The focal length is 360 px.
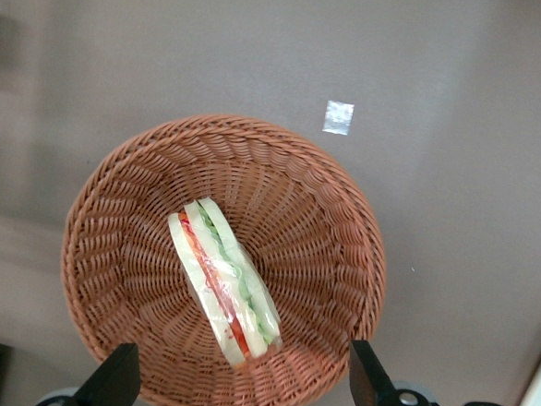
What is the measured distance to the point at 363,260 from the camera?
1.052ft

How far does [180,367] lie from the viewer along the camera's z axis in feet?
1.201

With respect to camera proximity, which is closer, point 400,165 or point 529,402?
point 400,165

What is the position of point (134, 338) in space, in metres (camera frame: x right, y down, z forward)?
(-0.139, 0.138, 0.358)

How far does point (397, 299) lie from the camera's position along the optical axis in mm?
380

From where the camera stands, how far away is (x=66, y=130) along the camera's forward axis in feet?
1.159

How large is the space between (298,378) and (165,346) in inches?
5.66

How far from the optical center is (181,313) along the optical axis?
0.365 m

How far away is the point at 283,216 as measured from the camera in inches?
13.86

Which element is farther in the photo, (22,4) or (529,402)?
(529,402)

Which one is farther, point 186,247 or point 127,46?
point 127,46

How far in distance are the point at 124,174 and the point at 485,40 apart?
355mm

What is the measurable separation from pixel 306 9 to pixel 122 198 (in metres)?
0.246

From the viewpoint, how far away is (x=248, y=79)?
1.135ft

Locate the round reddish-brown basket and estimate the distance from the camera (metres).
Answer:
(119, 193), 0.323 metres

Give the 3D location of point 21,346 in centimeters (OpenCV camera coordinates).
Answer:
(-27.8, 16.0, 39.0)

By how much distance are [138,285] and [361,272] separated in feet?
0.733

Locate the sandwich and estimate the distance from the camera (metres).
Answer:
(224, 284), 0.278 metres

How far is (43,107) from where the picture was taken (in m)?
0.350
